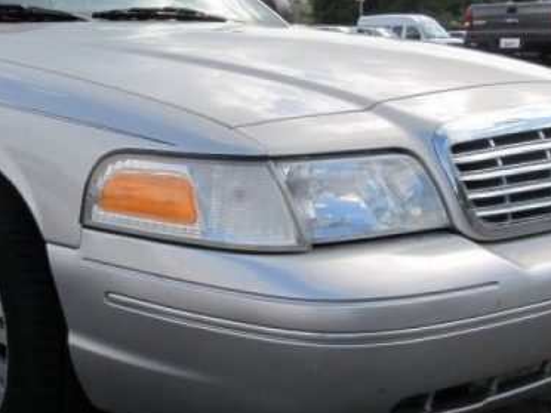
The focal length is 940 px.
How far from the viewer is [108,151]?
2.05m

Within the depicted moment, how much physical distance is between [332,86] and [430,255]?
0.55 m

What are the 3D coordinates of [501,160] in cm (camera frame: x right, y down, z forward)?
(51, -11, 221)

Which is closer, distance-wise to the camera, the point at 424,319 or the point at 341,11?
the point at 424,319

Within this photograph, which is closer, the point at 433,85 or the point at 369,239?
the point at 369,239

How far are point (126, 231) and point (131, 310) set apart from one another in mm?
169

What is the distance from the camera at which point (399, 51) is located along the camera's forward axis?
9.46 feet

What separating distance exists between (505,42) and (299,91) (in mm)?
13626

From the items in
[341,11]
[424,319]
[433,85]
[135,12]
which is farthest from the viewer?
[341,11]

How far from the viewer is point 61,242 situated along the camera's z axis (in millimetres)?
2078

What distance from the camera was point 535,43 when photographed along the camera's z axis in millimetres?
14987

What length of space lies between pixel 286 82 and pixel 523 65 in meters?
0.93

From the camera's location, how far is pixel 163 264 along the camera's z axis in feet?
6.32

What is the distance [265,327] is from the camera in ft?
6.02

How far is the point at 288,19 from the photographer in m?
4.42

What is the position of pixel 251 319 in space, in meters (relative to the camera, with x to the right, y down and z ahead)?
(-0.05, 0.22, 1.84)

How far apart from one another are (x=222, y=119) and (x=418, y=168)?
1.46 feet

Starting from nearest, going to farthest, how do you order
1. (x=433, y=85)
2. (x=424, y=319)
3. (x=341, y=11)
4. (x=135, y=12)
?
(x=424, y=319), (x=433, y=85), (x=135, y=12), (x=341, y=11)

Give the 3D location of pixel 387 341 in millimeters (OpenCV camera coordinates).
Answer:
(215, 262, 1860)

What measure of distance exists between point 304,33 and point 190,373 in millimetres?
1713

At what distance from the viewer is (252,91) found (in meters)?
2.24

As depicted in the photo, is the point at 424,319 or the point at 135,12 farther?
the point at 135,12

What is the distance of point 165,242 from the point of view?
77.0 inches
